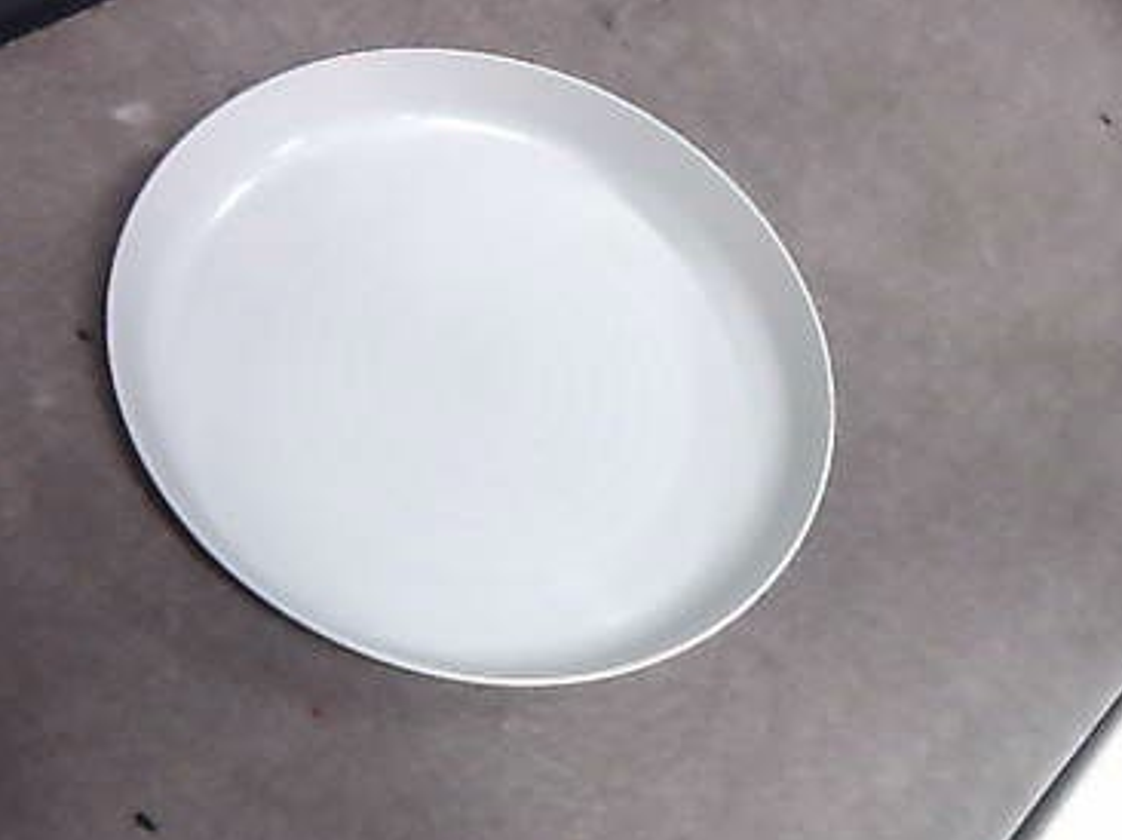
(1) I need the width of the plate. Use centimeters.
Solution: Approximately 18.8 cm.
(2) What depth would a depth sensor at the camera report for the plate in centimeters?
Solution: Approximately 37.1 cm.
